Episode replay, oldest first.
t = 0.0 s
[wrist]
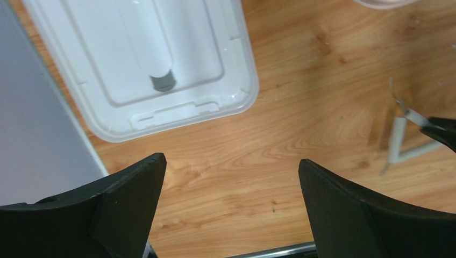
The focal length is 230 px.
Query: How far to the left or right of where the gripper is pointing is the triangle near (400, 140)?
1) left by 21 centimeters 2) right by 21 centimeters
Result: 2) right by 21 centimeters
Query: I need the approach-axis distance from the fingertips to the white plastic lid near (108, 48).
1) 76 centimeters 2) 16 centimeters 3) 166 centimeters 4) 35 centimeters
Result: 2) 16 centimeters
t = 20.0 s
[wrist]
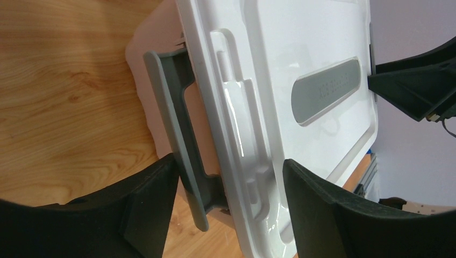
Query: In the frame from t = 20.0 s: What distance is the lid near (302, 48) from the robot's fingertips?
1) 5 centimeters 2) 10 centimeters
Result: 2) 10 centimeters
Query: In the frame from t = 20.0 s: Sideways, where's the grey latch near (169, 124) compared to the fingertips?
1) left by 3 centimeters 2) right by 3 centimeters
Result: 1) left by 3 centimeters
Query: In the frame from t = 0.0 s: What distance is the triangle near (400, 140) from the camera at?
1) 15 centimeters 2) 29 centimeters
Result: 2) 29 centimeters
